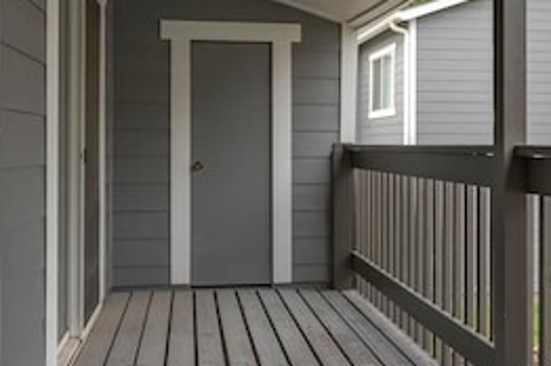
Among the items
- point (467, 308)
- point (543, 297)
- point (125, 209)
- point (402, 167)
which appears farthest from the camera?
point (125, 209)

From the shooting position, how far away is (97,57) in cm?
391

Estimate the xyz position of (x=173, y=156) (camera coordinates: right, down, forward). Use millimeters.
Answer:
(-745, -196, 4665)

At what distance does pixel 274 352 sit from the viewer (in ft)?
10.9

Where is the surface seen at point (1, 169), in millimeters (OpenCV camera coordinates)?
(-781, -41, 1817)

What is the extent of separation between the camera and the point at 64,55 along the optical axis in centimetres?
304

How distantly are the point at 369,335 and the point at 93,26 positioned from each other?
7.94 feet

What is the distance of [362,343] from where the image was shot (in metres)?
3.51

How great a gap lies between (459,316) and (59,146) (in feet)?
6.57

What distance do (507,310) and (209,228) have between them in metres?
2.71

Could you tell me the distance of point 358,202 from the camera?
473 centimetres

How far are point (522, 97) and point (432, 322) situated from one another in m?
1.31

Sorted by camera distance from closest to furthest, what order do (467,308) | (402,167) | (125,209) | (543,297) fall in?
(543,297) → (467,308) → (402,167) → (125,209)

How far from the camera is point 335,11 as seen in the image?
469 centimetres

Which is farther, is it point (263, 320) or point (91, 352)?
point (263, 320)

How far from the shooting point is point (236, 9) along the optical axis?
15.4ft

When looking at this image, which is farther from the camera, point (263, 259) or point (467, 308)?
point (263, 259)

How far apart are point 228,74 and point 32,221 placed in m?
2.71

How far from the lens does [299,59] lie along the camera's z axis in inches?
189

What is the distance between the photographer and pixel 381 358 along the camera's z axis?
3263 millimetres

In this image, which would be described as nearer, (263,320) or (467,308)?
(467,308)

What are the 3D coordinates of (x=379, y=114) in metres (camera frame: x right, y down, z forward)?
(1.06, -0.71, 6.63)

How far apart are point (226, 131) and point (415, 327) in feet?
6.46
